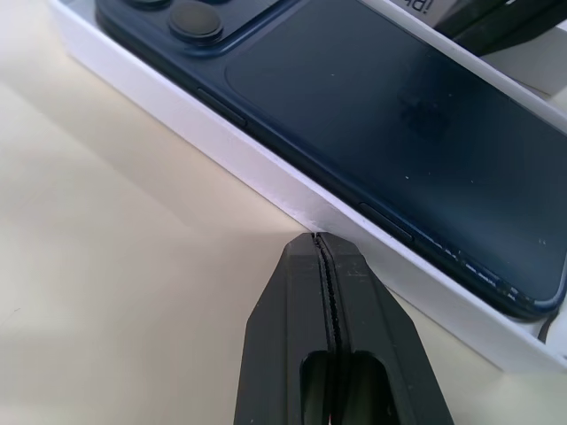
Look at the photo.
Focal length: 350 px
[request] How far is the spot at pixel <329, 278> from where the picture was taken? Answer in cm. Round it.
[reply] Approx. 7 cm.
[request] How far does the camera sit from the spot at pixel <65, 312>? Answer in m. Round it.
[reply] Approx. 0.09 m.
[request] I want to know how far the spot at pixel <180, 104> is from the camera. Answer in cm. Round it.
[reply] Approx. 10 cm.
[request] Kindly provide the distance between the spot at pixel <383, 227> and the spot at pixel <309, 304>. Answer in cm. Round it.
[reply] Approx. 3 cm.
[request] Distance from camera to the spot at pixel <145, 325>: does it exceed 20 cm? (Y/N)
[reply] N.
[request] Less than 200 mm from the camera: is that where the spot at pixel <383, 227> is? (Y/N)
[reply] Y.
